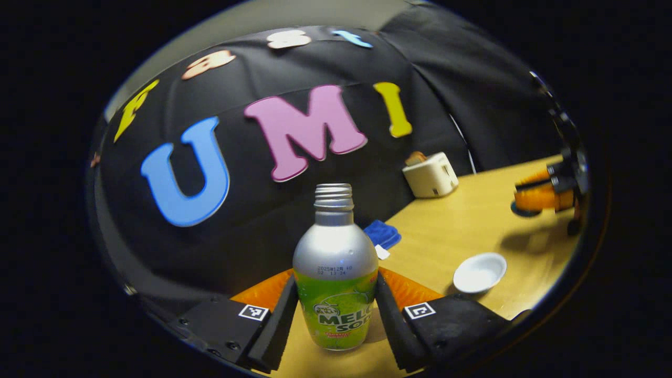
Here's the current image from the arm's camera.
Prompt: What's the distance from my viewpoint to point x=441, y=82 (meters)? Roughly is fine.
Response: Depth: 0.50 m.

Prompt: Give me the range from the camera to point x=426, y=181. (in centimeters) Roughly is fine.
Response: Close to 59 cm.

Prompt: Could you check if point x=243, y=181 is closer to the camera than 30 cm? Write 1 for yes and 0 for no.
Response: 0

